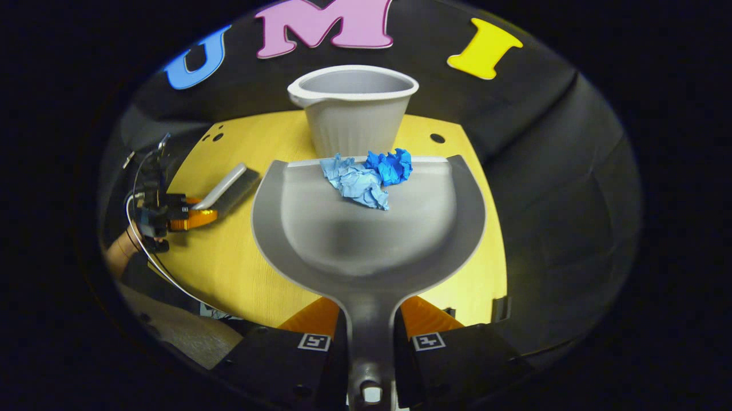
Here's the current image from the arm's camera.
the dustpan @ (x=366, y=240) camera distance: 16.6 cm
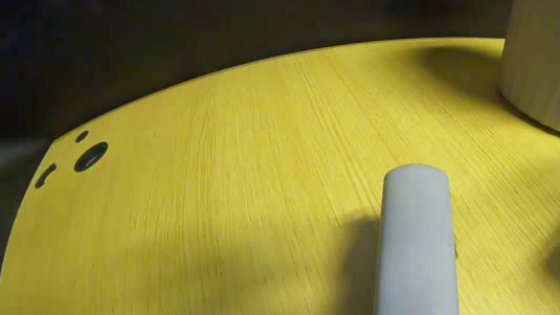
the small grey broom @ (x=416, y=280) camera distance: 10.9 cm
